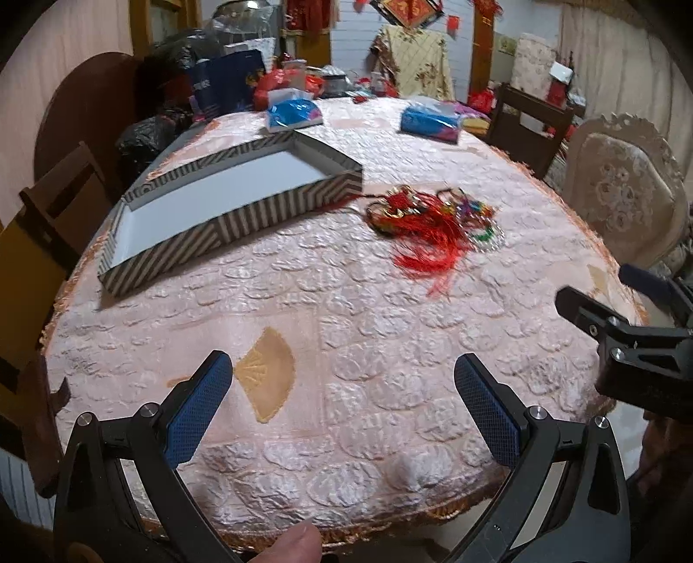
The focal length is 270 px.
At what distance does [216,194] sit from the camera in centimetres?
34.2

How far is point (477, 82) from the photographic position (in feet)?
7.73

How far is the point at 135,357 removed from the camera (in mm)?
174

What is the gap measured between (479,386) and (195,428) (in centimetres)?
10.6

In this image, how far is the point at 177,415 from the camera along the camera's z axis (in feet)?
0.21

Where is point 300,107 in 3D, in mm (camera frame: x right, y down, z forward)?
(-98, -417, 526)

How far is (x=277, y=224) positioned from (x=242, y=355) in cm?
15.8

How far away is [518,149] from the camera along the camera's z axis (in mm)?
756

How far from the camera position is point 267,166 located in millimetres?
393

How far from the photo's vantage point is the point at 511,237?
26.4 cm

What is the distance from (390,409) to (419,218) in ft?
0.61

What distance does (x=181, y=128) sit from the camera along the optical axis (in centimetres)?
87.2

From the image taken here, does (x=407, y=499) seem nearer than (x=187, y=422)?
No

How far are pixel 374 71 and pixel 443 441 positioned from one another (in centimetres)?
321.5

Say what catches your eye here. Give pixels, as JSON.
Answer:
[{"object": "empty striped box", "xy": [225, 208]}]

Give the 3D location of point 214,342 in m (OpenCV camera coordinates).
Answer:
(-0.100, 0.046, 0.188)

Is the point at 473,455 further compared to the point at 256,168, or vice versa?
the point at 256,168

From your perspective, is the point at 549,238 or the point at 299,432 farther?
the point at 549,238
